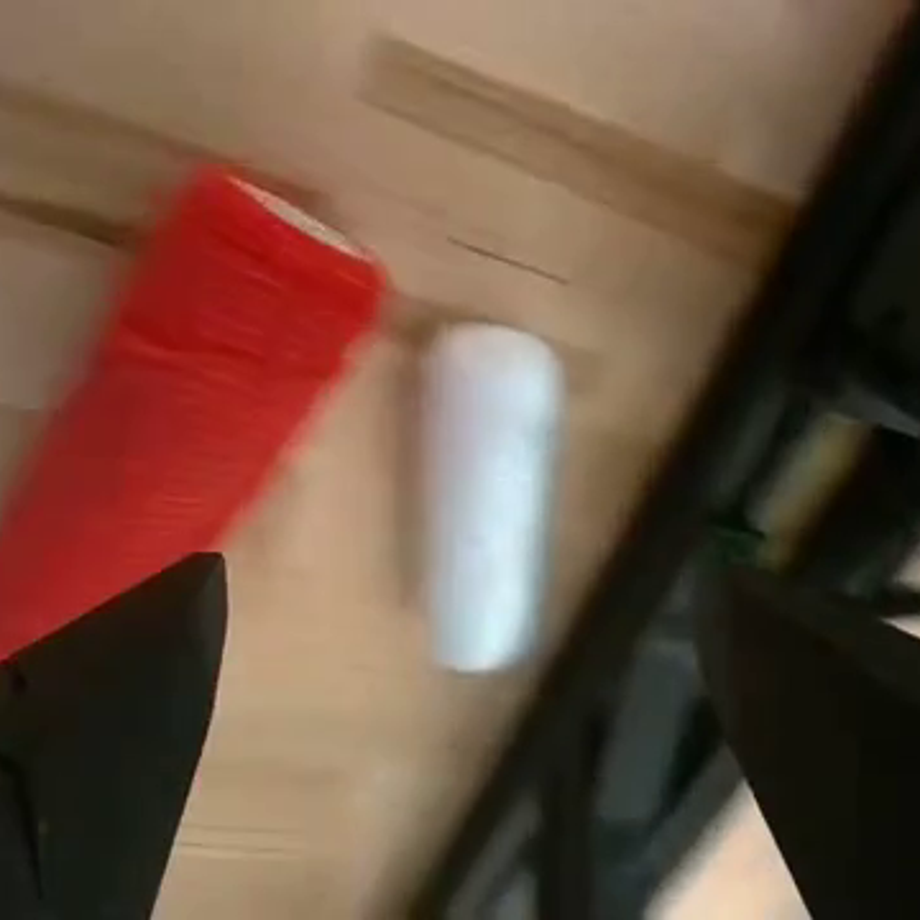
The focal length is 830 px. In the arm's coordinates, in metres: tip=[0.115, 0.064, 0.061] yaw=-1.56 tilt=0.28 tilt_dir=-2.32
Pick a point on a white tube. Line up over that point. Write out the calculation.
White tube: at (494, 387)
Where the gripper would land: (372, 342)
Offset right in the image ≈ 0.027 m
Offset up in the image ≈ -0.011 m
Image right, in the arm's axes = (cos(yaw), sin(yaw)) = (cos(-1.56), sin(-1.56)) = (0.011, -1.000)
Image up, in the arm's axes = (-sin(yaw), cos(yaw)) = (1.000, 0.011)
Move = offset right * image right + offset up * image up = 0.027 * (0.011, -1.000) + (-0.011) * (1.000, 0.011) = (-0.011, -0.027) m
New position = tip + move = (0.115, 0.064) + (-0.011, -0.027) = (0.104, 0.037) m
Length of the move = sqrt((-0.011)^2 + (-0.027)^2) = 0.029 m
Lined up before moving (within 0.02 m)? 0.029 >= 0.02, so no
